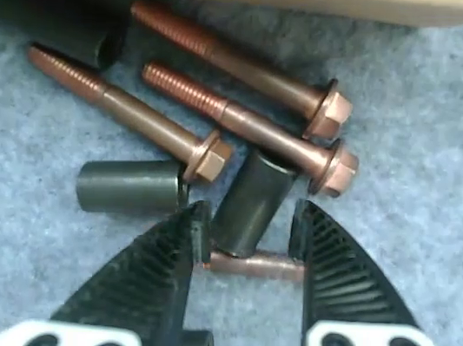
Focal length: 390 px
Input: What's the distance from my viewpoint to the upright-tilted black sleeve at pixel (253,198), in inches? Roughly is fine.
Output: 5 in
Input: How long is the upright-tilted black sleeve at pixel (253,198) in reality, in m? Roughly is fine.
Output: 0.04 m
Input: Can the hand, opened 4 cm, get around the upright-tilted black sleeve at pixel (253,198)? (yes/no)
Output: yes
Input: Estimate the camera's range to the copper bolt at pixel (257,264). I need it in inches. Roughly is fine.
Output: 5 in
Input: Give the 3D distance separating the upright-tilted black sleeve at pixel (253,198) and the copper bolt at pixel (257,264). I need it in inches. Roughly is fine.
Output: 1 in
